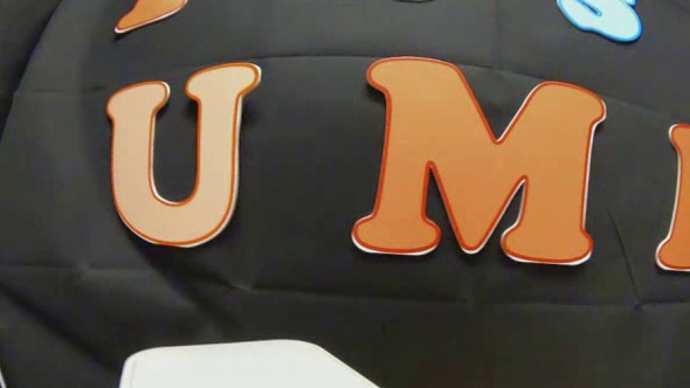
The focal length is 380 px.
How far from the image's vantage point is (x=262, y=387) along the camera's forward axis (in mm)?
269

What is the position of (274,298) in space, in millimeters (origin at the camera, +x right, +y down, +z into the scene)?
(-112, 177, 546)

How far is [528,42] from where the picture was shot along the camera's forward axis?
519 millimetres

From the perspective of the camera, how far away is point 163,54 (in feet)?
1.957

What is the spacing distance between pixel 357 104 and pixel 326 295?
1.056ft

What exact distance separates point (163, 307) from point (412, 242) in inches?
17.46

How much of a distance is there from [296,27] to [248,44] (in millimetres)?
84

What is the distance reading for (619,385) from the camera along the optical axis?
47.0 cm

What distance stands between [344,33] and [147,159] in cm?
39.4

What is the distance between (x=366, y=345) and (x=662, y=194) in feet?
1.912

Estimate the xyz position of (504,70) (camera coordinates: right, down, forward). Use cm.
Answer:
(23.5, -22.9, 51.8)

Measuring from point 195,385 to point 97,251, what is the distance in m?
0.472

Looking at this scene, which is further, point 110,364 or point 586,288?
point 110,364

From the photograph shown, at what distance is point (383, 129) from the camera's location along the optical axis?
20.88 inches

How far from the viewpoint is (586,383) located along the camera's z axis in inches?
18.94

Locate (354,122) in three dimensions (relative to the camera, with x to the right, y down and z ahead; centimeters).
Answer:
(1.2, -12.0, 53.7)

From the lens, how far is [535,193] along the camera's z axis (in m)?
0.492

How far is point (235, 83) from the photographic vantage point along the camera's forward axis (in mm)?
560

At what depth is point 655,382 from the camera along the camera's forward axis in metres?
0.455

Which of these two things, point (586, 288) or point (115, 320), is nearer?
point (586, 288)

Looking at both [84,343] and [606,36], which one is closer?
[606,36]
